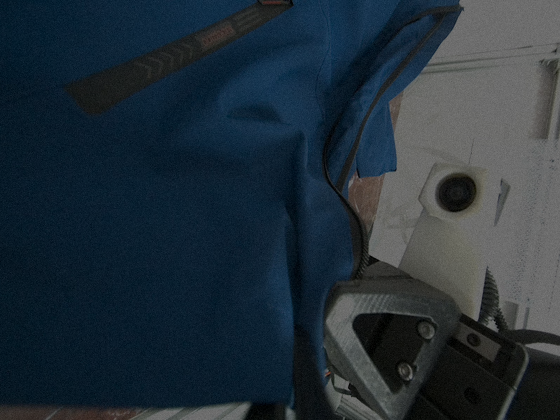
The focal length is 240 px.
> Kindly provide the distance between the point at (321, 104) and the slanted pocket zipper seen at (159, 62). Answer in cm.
17.2 centimetres
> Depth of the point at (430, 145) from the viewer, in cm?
71.4 centimetres
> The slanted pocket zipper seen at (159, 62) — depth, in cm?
12.0 centimetres
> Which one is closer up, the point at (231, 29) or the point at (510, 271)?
the point at (231, 29)
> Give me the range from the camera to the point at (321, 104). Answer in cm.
25.1 centimetres
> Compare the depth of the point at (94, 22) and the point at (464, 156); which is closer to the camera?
the point at (94, 22)
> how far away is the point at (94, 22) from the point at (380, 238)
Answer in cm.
77.8 centimetres
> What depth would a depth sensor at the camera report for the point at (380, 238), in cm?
74.8 centimetres
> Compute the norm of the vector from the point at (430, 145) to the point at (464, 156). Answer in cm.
9.5 centimetres
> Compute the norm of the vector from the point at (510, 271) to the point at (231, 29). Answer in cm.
75.6 centimetres
